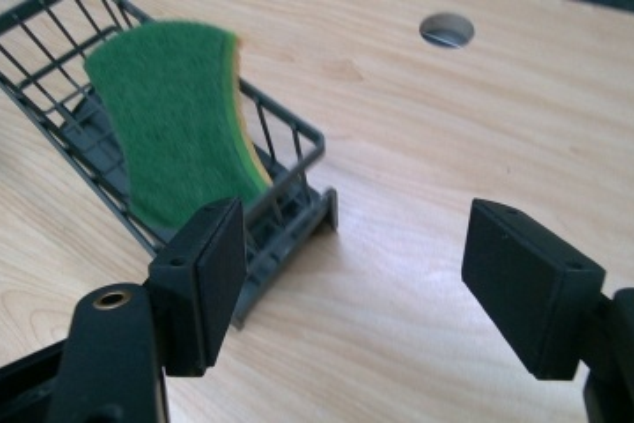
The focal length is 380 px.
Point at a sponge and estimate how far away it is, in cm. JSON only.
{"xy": [161, 69], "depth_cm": 18.1}
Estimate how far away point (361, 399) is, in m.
0.218
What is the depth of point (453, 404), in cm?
21.3
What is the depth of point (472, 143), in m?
0.293
